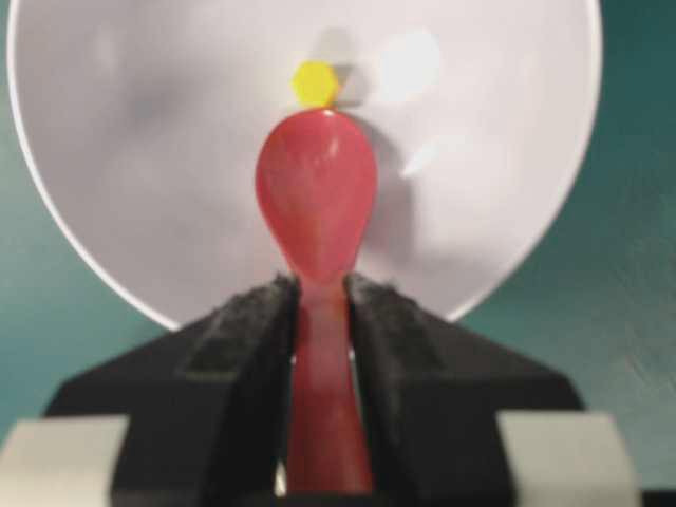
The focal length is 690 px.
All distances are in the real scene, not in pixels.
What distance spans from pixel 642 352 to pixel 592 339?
0.018 metres

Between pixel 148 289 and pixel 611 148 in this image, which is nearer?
pixel 148 289

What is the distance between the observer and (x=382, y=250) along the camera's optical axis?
0.214 meters

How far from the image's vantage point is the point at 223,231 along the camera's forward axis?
0.221 metres

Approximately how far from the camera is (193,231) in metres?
0.217

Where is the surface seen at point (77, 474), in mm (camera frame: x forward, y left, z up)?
(69, 26, -21)

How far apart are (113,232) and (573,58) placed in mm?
133

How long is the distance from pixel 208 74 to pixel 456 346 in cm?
15.9

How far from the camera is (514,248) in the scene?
0.177 m

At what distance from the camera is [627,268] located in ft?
0.775

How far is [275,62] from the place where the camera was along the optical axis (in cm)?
22.8

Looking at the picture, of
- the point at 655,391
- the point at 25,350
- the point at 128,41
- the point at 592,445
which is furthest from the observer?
the point at 25,350

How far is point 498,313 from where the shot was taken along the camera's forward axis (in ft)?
0.811

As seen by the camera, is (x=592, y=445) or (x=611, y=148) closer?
(x=592, y=445)

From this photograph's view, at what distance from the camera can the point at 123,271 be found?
0.193 m

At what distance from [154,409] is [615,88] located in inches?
7.84

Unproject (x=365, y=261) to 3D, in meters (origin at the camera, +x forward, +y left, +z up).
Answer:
(0.213, -0.010, 0.001)

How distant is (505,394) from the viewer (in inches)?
3.23

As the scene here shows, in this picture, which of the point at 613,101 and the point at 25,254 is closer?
the point at 613,101

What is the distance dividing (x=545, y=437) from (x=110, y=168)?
0.546ft

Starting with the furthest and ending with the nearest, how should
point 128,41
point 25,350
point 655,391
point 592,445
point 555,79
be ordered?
point 25,350 > point 655,391 > point 128,41 > point 555,79 > point 592,445

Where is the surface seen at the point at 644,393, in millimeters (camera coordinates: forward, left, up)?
(244, -111, -46)

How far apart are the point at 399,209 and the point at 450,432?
0.150m
